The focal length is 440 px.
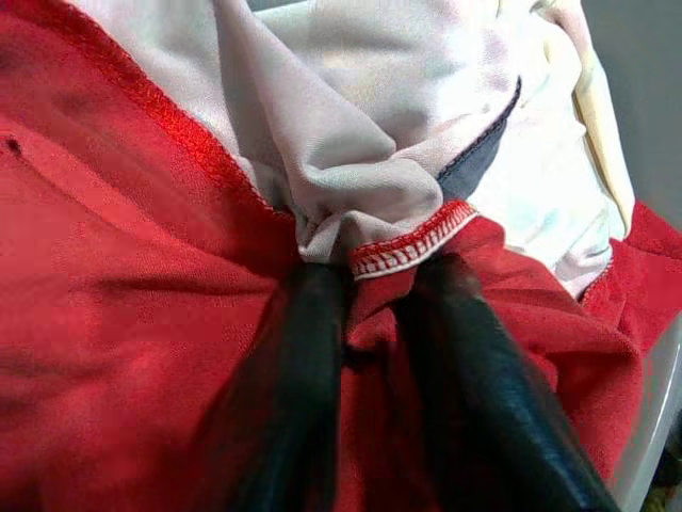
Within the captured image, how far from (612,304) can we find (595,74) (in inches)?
3.74

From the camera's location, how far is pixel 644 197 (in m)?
0.199

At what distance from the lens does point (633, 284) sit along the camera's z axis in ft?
0.566

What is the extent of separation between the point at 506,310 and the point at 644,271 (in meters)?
0.123

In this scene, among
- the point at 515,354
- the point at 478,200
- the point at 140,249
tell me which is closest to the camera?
the point at 515,354

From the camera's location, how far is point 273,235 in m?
0.089

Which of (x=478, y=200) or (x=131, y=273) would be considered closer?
(x=131, y=273)

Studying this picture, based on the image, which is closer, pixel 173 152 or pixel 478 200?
pixel 173 152

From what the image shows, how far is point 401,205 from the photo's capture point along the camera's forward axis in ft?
0.258

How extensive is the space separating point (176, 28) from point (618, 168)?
17.7 cm

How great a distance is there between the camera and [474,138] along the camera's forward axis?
0.091m

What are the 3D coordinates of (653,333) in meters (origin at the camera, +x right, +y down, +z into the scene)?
(0.124, 0.030, 0.171)

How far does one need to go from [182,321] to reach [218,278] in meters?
0.011

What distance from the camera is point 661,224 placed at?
7.43 inches

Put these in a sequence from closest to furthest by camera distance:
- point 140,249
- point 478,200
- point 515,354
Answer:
1. point 515,354
2. point 140,249
3. point 478,200

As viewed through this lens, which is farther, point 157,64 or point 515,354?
point 157,64

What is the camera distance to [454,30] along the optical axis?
0.089 metres

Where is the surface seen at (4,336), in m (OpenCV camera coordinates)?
(-0.054, 0.013, 0.068)

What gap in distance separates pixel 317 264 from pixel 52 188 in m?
0.050

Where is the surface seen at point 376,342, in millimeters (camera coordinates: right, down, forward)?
(6, 16, 79)

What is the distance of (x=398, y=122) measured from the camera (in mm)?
89

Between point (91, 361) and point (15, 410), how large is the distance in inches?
0.49

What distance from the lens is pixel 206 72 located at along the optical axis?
0.083 metres
